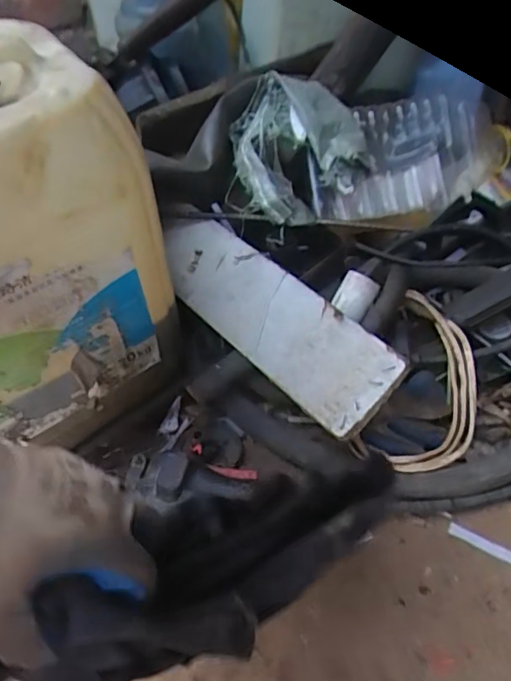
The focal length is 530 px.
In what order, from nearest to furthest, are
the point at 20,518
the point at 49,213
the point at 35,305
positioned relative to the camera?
the point at 20,518 → the point at 49,213 → the point at 35,305

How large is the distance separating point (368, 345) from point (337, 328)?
36mm

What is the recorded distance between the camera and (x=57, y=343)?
1.566 feet

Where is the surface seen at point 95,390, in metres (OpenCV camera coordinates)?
(-0.159, 0.049, 0.528)

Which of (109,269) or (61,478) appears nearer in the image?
(61,478)

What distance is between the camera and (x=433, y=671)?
44.6 cm

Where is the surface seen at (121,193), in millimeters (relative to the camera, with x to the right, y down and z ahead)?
(-105, -116, 414)

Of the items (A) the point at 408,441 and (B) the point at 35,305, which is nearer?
(B) the point at 35,305

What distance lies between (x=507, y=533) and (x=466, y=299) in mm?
249

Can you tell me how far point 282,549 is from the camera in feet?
1.202

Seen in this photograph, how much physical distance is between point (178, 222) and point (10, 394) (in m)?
0.275

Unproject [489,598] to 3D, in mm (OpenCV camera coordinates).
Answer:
(207, 228, 476)

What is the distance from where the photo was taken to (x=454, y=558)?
1.639 feet

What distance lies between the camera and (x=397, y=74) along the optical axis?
30.93 inches

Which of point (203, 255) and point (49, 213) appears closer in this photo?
point (49, 213)

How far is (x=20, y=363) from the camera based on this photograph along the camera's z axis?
467 mm

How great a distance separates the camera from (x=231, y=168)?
1.952ft

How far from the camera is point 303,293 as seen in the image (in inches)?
21.47

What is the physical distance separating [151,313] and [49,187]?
0.178m

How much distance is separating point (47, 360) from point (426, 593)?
0.402 metres

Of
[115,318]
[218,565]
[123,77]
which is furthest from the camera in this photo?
[123,77]

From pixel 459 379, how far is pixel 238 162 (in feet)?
1.096

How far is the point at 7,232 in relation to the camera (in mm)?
391
